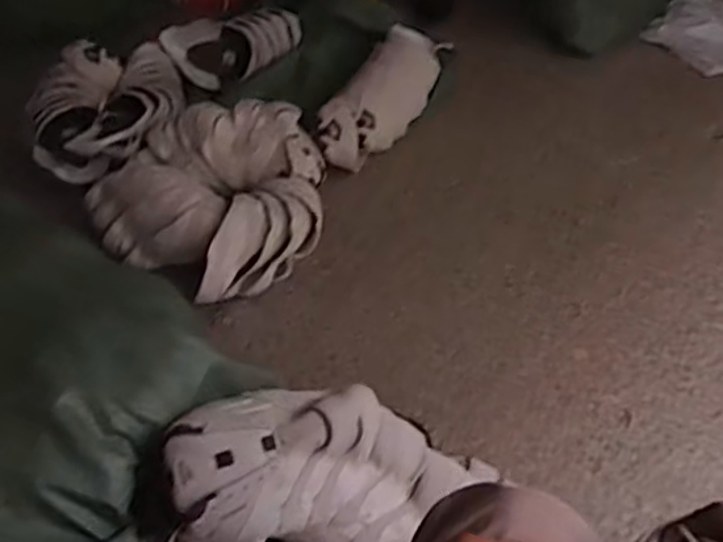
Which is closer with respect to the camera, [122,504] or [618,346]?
[122,504]

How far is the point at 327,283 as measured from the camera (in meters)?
1.232

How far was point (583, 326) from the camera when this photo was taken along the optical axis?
1.132 m

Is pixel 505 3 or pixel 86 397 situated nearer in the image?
pixel 86 397

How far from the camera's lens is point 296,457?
29.98 inches

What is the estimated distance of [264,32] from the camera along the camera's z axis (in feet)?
5.359

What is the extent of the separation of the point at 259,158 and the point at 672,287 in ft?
2.327

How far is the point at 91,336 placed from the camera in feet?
2.697

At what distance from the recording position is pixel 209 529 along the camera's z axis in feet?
2.389

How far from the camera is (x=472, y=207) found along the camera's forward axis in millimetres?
1329

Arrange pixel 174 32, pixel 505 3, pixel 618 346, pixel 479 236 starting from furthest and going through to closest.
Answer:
pixel 505 3, pixel 174 32, pixel 479 236, pixel 618 346

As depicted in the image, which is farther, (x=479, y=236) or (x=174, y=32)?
(x=174, y=32)

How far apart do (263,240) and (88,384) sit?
1.483ft

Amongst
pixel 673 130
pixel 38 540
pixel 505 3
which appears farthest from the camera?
pixel 505 3

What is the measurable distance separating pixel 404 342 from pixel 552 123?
0.613 m

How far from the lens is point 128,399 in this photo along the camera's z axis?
0.784 meters

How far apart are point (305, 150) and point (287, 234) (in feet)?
0.681

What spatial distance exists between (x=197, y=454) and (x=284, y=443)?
86mm

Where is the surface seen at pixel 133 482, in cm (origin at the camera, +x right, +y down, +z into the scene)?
(-22.5, 20.8, 74.2)

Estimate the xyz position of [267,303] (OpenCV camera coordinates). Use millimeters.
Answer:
(-152, 52, 1216)

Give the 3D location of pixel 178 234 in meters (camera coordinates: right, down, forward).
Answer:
(-0.287, -0.057, 1.177)

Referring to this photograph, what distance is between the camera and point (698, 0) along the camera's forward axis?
1730 mm

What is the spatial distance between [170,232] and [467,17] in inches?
39.24
